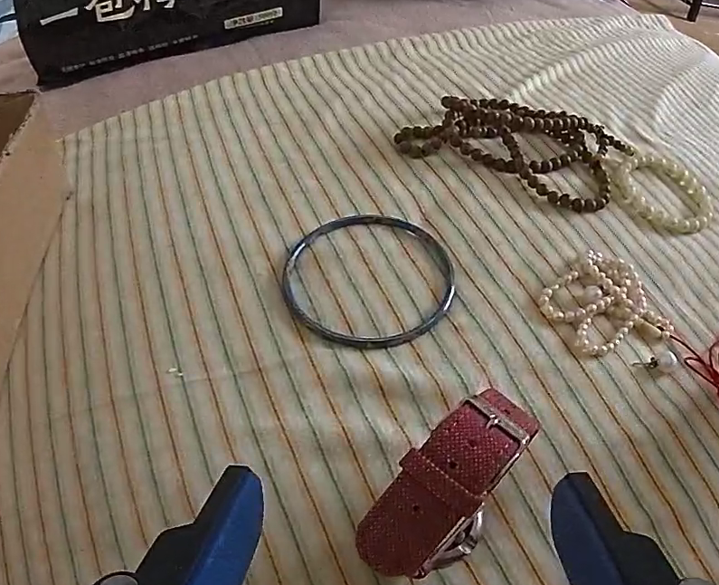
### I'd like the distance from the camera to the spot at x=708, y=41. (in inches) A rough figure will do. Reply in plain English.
Along the camera's viewing axis, the spot at x=708, y=41 is 53 inches out.

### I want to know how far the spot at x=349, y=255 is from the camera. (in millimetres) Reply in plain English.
Measured from the camera, the spot at x=349, y=255 is 238 millimetres away.

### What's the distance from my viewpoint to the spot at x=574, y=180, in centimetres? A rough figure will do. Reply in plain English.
The spot at x=574, y=180 appears at a camera distance of 28 centimetres.

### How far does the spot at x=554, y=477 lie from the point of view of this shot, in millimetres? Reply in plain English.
The range from the camera to the spot at x=554, y=477 is 173 millimetres.

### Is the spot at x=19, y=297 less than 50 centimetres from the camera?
yes

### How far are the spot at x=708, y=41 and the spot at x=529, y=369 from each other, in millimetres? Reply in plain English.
The spot at x=708, y=41 and the spot at x=529, y=369 sit about 1728 millimetres from each other.

